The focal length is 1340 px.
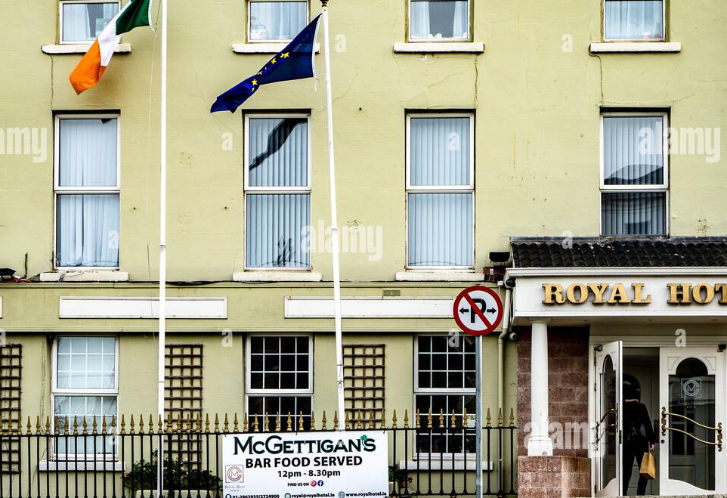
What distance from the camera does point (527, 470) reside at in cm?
1892

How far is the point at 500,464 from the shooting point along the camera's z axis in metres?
19.5

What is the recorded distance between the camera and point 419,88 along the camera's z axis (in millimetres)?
21104

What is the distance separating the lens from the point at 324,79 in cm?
2115

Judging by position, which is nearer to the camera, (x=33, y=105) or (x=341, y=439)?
(x=341, y=439)

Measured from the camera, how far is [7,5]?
2138cm

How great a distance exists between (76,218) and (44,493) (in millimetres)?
4346

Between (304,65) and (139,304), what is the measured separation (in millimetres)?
4540

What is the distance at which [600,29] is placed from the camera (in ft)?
69.3

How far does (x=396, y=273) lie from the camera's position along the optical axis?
20867 millimetres

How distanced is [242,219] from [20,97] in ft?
13.3

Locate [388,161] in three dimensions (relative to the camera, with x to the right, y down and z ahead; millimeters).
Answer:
(397, -1375, 21073)

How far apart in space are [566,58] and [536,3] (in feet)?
3.23

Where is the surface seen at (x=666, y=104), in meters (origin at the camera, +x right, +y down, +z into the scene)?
(4.70, -2.24, 20.93)

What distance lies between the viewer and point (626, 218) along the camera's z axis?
69.1ft

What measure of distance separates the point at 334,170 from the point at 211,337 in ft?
10.6

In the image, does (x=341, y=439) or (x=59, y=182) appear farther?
(x=59, y=182)

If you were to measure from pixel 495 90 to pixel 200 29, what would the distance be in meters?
4.76

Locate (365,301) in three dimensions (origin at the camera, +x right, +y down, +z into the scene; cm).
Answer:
(3, 82, 2069)

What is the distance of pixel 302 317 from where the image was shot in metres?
20.7
